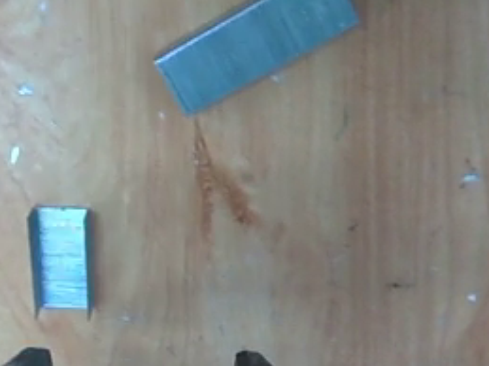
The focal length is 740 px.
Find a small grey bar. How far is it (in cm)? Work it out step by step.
Pixel: (301, 14)
Endpoints: (240, 7), (276, 69)
Size in the image = √((276 − 240)² + (69 − 7)²) = 72 px
True size ≈ 1.3 cm
Distance from the camera = focal length × true size / size in the image = 740 × 1.3 / 72 = 13.4 cm
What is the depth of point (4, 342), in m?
0.179
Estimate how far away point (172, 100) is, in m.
0.149
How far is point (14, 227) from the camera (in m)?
0.164
